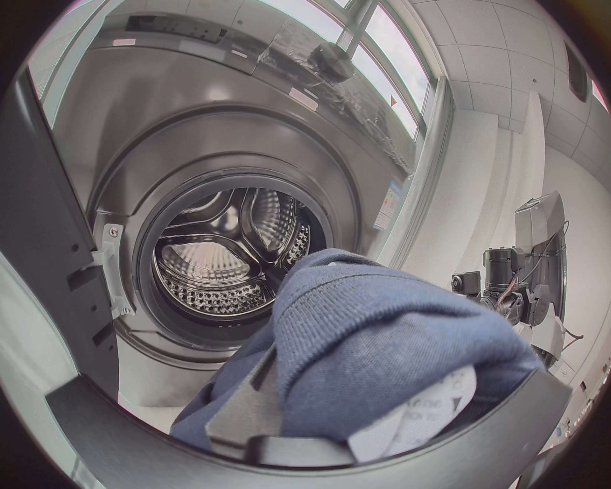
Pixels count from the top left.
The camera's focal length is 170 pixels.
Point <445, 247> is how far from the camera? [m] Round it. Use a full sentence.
As far as I can tell, point <445, 247> is 1.73 m from the camera.
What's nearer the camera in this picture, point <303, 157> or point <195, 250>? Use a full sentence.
Of point <303, 157> and point <195, 250>, the camera is closer to point <303, 157>.
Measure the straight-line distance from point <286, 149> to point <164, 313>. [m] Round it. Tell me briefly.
The 3D distance between point <286, 149> and point <164, 313> comes to 0.29 m.
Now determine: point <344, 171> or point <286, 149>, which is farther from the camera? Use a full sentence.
Comparing point <344, 171> with point <286, 149>, the object at greater depth is point <344, 171>.
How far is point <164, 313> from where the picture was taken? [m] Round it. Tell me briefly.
Point <164, 313> has a depth from the camera of 0.19 m.
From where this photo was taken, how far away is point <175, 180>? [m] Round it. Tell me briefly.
Along the camera's viewing axis, point <175, 180> is 0.14 m out.
